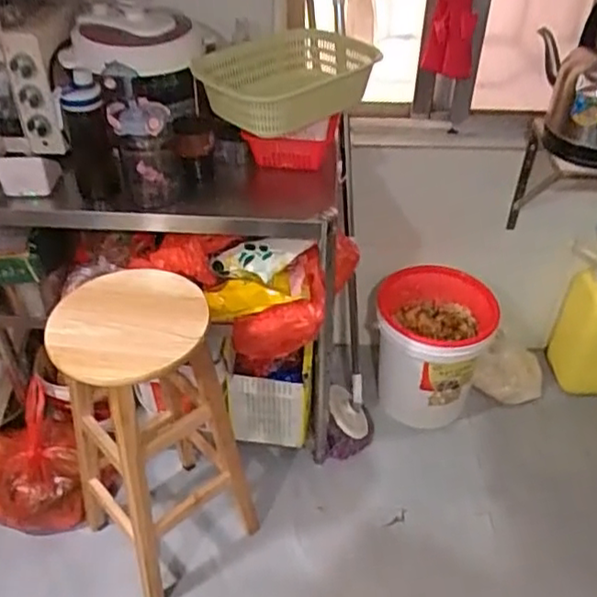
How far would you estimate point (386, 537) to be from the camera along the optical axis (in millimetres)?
1566

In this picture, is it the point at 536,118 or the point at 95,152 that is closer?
the point at 95,152

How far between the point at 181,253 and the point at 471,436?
99.8cm

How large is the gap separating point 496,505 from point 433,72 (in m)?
1.09

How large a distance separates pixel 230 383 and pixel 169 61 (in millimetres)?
762

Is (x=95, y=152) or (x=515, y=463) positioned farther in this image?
(x=515, y=463)

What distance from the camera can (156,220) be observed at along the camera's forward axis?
1.30 metres

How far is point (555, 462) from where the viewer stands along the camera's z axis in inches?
68.76

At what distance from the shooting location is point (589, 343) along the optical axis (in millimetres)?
1868

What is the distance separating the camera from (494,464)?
1.75 m

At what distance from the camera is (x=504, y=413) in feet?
6.22

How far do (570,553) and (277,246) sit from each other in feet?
3.17

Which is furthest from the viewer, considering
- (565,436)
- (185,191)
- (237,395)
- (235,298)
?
(565,436)

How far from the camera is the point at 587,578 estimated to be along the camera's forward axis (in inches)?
55.05

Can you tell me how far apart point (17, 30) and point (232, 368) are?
34.13 inches

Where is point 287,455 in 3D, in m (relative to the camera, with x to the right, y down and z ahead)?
(-0.029, 0.427, 1.743)

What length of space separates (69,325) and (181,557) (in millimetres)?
730

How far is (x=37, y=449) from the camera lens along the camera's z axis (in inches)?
64.00

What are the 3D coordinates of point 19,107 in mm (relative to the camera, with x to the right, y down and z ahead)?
(-576, -394, 1320)

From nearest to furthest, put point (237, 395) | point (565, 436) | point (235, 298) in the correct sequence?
point (235, 298) → point (237, 395) → point (565, 436)

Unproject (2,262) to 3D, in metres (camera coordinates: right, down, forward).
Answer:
(-0.630, -0.077, 1.358)

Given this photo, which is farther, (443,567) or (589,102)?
(443,567)

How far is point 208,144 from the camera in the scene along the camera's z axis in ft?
4.56
